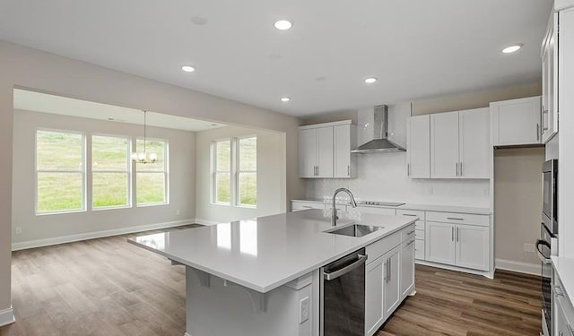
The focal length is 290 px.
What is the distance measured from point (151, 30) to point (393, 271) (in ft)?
9.89

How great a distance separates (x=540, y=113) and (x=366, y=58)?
7.88 ft

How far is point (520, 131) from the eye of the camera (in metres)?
3.77

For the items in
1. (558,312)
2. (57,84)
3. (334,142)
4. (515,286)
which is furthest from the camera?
(334,142)

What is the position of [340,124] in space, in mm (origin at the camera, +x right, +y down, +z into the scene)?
(1017, -821, 5609)

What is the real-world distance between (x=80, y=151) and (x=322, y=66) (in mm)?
5905

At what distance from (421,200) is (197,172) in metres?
6.00

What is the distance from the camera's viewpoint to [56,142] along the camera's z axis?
6.14m

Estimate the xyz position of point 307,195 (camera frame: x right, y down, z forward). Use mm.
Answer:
(447, 616, 6516)

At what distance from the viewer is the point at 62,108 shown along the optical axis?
5.57 m

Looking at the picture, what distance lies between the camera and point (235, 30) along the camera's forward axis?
8.16 ft

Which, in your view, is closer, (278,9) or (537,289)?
(278,9)

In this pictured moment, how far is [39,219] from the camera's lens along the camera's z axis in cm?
583

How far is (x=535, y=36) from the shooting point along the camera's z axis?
2588mm

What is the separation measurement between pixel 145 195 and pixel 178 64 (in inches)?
206

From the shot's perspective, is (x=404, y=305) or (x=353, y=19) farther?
(x=404, y=305)

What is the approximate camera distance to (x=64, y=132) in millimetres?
6191

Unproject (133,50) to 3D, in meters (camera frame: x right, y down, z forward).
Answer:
(-1.52, -1.16, 2.90)

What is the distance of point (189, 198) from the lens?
8422mm

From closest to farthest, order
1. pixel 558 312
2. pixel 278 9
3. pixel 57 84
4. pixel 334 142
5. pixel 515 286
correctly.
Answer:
pixel 558 312, pixel 278 9, pixel 57 84, pixel 515 286, pixel 334 142

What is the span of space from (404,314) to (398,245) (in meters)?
0.69

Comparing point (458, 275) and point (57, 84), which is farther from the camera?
point (458, 275)

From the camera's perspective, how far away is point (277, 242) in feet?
7.13
